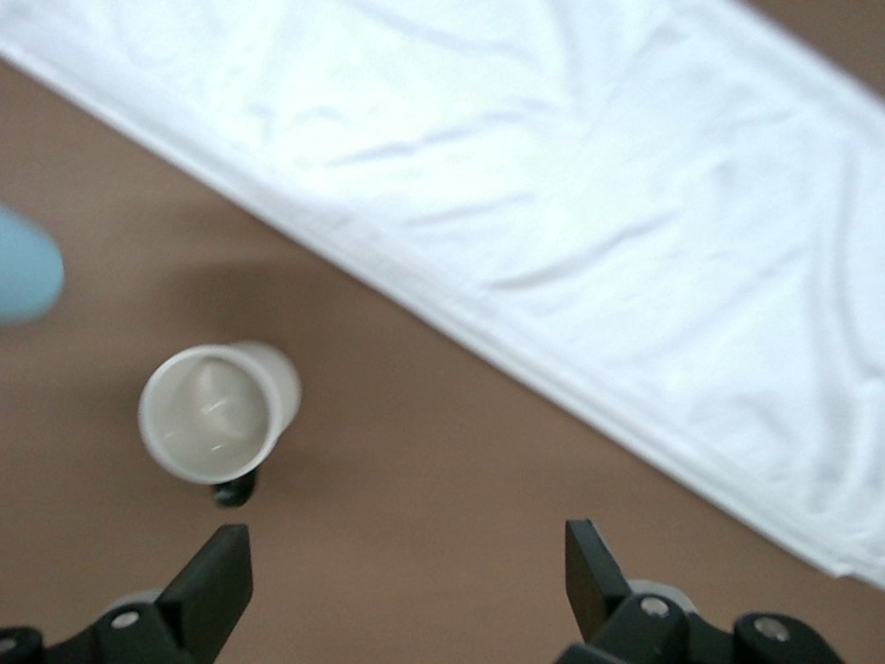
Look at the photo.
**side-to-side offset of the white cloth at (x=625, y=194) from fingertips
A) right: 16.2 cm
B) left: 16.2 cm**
A

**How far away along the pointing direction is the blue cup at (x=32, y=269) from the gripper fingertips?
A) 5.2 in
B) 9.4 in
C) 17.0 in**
B

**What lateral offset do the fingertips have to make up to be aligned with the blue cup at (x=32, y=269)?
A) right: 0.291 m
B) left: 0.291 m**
B

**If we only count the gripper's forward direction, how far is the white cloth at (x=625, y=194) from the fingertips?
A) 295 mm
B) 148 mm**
A

